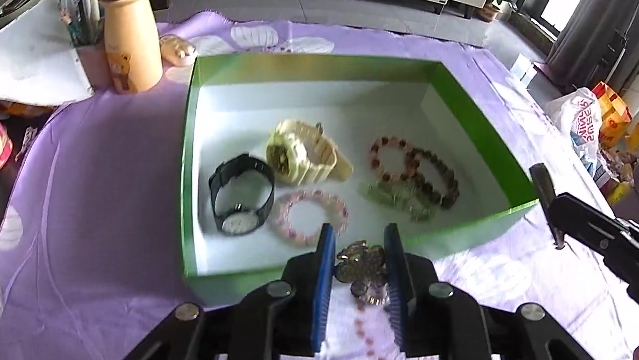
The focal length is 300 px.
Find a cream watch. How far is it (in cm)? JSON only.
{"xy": [301, 156], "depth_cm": 24.6}
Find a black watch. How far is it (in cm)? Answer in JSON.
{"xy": [241, 219], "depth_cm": 21.1}
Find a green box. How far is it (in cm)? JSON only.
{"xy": [241, 78], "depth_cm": 27.9}
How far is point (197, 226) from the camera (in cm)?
19.5
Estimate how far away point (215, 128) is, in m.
0.284
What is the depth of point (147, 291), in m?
0.168
